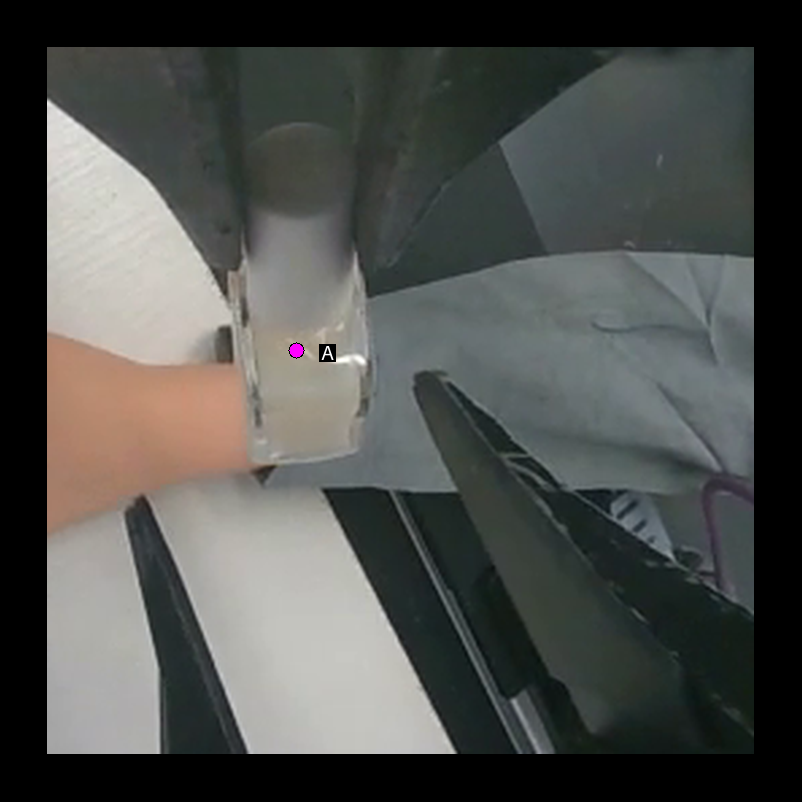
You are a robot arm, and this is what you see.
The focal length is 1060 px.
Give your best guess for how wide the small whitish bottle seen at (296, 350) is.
1.9 centimetres.
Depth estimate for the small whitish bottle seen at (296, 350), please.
16.1 centimetres.
